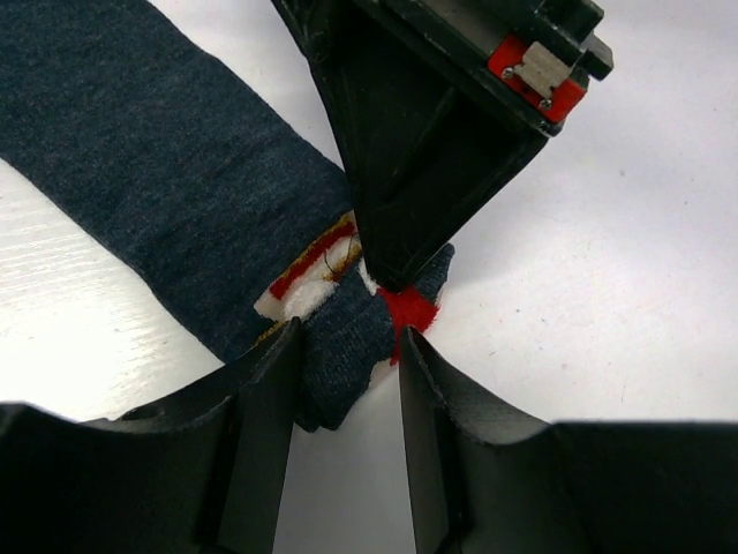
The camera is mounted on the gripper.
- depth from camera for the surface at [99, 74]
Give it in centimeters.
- 16.5 centimeters
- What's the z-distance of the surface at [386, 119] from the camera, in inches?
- 4.8 inches
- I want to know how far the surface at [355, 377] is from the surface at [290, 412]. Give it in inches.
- 1.3 inches
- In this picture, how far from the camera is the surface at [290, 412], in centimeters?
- 12.7 centimeters
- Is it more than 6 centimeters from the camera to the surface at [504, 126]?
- yes
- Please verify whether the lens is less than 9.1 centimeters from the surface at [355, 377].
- no
